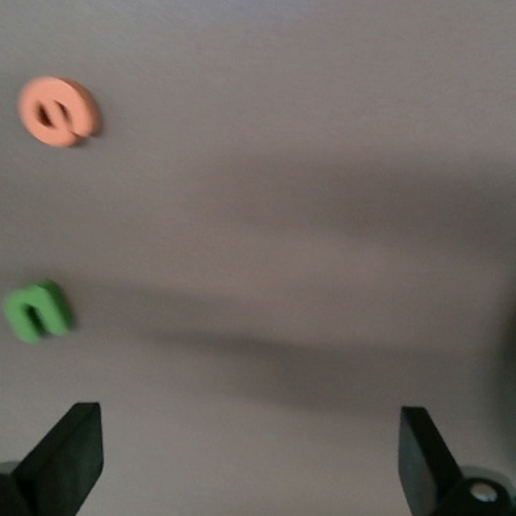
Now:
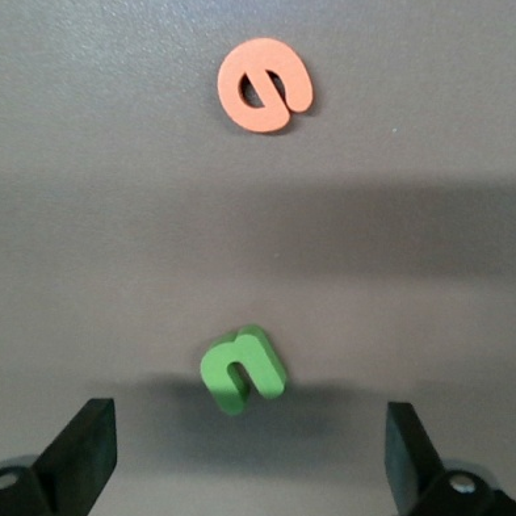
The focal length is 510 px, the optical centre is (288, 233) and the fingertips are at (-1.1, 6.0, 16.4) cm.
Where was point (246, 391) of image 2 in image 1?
[38, 326]
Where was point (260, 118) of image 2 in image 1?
[52, 136]
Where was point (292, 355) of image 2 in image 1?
[77, 305]
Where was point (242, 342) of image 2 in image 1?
[36, 292]
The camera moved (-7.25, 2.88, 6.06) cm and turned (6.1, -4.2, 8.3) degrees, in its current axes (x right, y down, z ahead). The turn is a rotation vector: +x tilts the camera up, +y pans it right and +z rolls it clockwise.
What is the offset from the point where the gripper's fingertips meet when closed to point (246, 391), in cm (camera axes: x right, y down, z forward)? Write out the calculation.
Match in image 1: (38, 326)
Lens distortion: small
Corrected for the turn = (38, 326) rotated by (-6.1, 4.2, -8.3) degrees = (96, 412)
Parallax in x = 96 − 246 = -150 px
Pixels from centre = 96 − 288 = -192 px
Depth = (focal length × move right − pixels from centre × move ahead) ÷ parallax = (510 × (-7.25) − (-192) × 6.06) ÷ (-150) = (-3697.5 − (-1163.52)) ÷ (-150) = -2533.98 ÷ (-150) = 16.9 cm
Right of the camera = (x − centre x) × depth ÷ focal length = (246 − 288) × 16.9 ÷ 510 = -1.4 cm
Down from the camera = (y − centre y) × depth ÷ focal length = (391 − 233) × 16.9 ÷ 510 = 5.2 cm
Offset = (right, down, depth) − fingertips = (-1.4, 5.2, 16.9) − (-1.1, 6.0, 16.4) = (-0.3, -0.8, 0.5) cm
Would the fingertips close on that exact spot? maybe
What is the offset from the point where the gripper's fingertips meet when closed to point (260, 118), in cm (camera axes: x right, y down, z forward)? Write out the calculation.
Match in image 1: (52, 136)
Lens distortion: small
Corrected for the turn = (52, 136) rotated by (-6.1, 4.2, -8.3) degrees = (91, 224)
Parallax in x = 91 − 260 = -169 px
Pixels from centre = 91 − 288 = -197 px
Depth = (focal length × move right − pixels from centre × move ahead) ÷ parallax = (510 × (-7.25) − (-197) × 6.06) ÷ (-169) = (-3697.5 − (-1193.82)) ÷ (-169) = -2503.68 ÷ (-169) = 14.8 cm
Right of the camera = (x − centre x) × depth ÷ focal length = (260 − 288) × 14.8 ÷ 510 = -0.8 cm
Down from the camera = (y − centre y) × depth ÷ focal length = (118 − 233) × 14.8 ÷ 510 = -3.3 cm
Offset = (right, down, depth) − fingertips = (-0.8, -3.3, 14.8) − (-1.1, 6.0, 16.4) = (0.3, -9.3, -1.6) cm
Would the fingertips close on that exact spot? no
